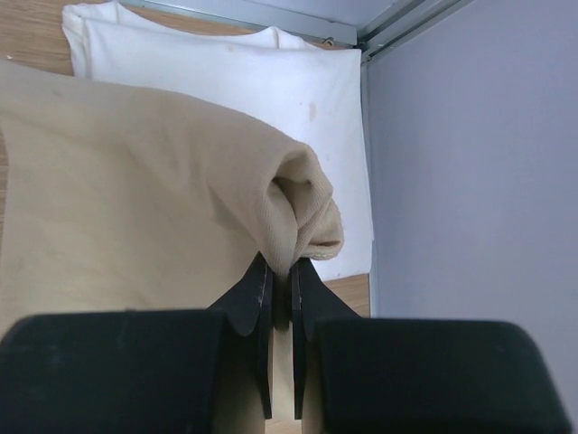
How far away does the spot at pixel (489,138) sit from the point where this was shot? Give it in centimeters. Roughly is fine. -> Roughly 30 centimeters
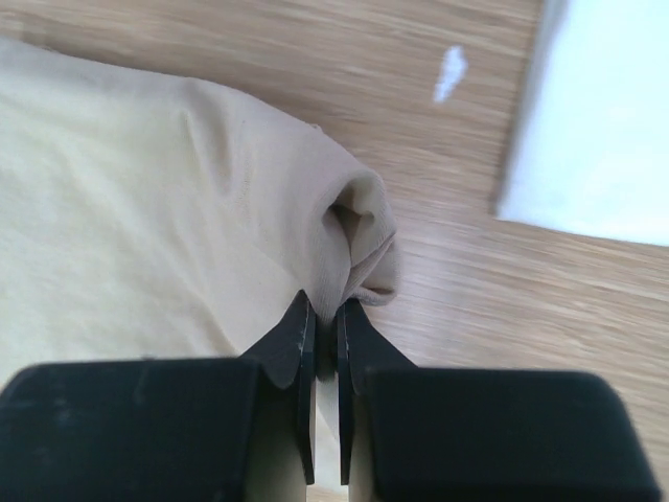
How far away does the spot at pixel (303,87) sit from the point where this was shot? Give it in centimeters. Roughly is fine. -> Roughly 22 centimeters
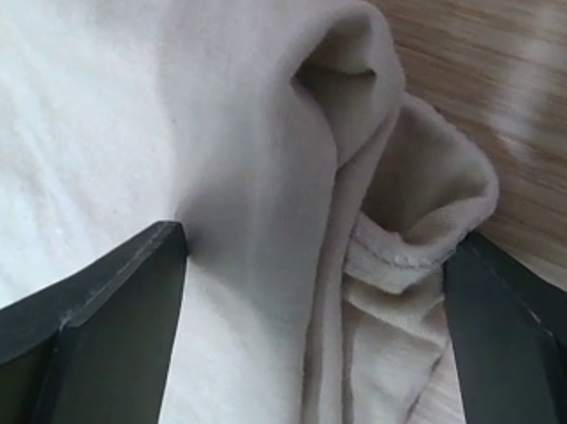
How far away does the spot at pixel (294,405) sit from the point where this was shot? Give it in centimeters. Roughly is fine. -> Roughly 16 centimeters
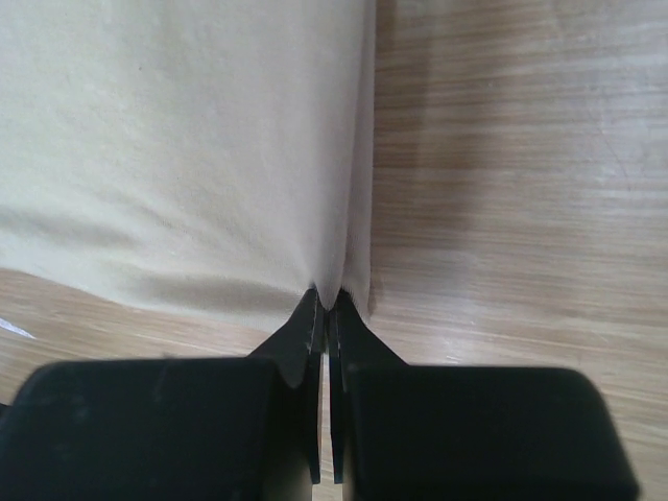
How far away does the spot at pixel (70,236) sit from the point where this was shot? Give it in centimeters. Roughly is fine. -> Roughly 19 centimeters
